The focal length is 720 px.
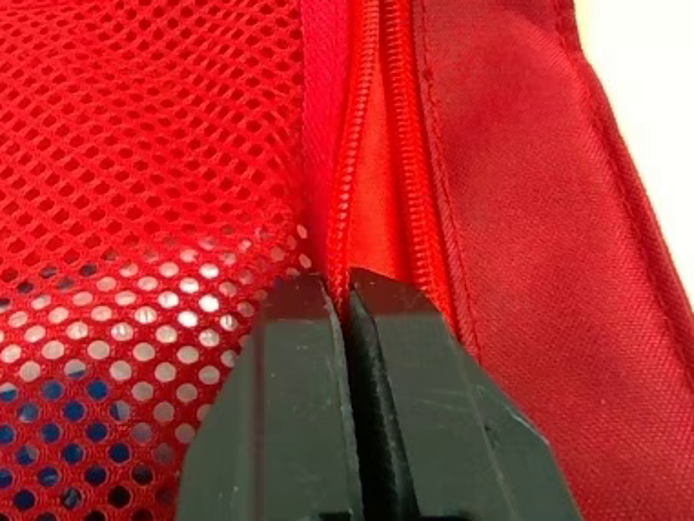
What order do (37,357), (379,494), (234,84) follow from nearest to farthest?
(379,494) → (37,357) → (234,84)

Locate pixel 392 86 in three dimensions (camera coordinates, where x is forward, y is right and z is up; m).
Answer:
(0.117, 0.007, 0.028)

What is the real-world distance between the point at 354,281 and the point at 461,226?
0.085 feet

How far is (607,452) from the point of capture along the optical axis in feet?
0.307

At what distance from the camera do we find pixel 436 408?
0.066m

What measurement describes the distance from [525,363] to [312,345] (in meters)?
0.040

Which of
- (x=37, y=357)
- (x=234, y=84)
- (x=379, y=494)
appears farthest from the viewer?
(x=234, y=84)

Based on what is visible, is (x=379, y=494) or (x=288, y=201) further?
(x=288, y=201)

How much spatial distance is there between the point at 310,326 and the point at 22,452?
4.3cm

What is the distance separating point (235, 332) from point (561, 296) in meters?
0.046

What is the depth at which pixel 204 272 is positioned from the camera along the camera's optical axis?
9.9cm

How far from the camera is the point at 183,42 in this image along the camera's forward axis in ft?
0.397

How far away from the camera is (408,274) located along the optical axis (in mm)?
106

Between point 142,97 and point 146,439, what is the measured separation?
58 millimetres

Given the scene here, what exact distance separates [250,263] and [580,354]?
0.046 m

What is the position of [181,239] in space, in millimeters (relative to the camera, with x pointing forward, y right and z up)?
(101, -24, 3)

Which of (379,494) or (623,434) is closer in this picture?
(379,494)

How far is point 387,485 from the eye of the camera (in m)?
0.063

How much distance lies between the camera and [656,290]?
0.102 m

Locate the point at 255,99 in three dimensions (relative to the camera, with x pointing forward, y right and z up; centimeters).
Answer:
(11.3, -1.5, 2.6)

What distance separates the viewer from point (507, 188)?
0.112 meters

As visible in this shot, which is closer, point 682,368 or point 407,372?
point 407,372

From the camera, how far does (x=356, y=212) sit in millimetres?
106
